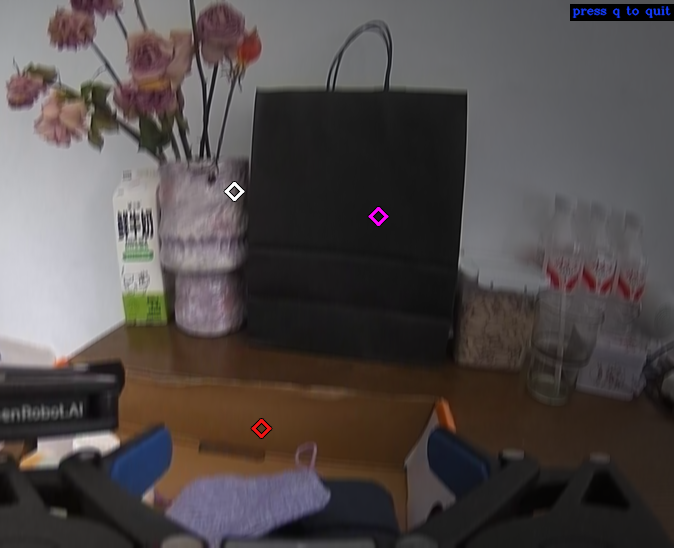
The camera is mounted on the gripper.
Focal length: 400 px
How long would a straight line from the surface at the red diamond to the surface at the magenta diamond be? around 267 millimeters
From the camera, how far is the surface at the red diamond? around 296 millimeters
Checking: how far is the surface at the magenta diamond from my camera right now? around 453 millimeters
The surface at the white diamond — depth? around 495 millimeters
